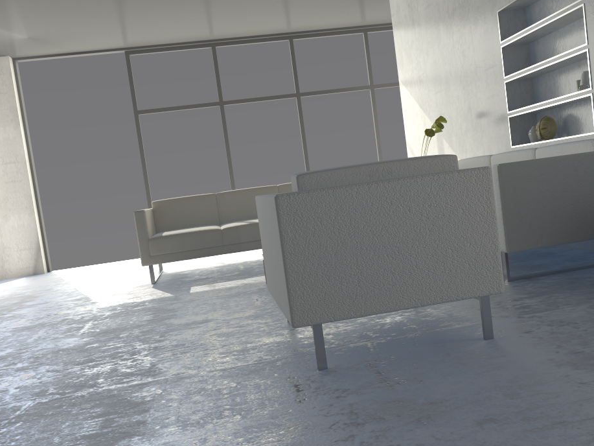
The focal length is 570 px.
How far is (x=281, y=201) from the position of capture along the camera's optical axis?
1.84 m

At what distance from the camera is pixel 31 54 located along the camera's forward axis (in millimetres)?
6561

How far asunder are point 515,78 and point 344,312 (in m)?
2.86

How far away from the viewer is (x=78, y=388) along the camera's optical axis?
6.72 ft

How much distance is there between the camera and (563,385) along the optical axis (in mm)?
1509

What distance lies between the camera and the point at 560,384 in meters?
1.52

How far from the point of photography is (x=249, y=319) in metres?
2.81

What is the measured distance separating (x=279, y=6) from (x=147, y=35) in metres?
1.56

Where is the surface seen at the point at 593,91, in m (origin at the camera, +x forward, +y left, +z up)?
(3.27, -1.68, 0.75)

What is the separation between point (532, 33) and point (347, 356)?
9.48 ft

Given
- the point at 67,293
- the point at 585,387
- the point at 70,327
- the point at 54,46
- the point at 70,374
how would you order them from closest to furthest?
the point at 585,387 → the point at 70,374 → the point at 70,327 → the point at 67,293 → the point at 54,46

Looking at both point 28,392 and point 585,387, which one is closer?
point 585,387

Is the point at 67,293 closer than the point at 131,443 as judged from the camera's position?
No

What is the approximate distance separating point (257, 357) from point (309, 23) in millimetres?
5466

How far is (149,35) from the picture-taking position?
646 centimetres

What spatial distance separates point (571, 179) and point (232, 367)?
6.31 feet

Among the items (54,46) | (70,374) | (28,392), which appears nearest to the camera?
(28,392)

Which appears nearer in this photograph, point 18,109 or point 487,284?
point 487,284

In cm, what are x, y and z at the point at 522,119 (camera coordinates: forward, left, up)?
(420, -165, 76)

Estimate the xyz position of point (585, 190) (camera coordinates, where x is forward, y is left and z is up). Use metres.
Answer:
(2.86, -1.44, 0.16)

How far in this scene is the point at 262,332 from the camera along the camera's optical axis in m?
2.52

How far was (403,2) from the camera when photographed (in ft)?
19.3

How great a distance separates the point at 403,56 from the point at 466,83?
1.46 metres
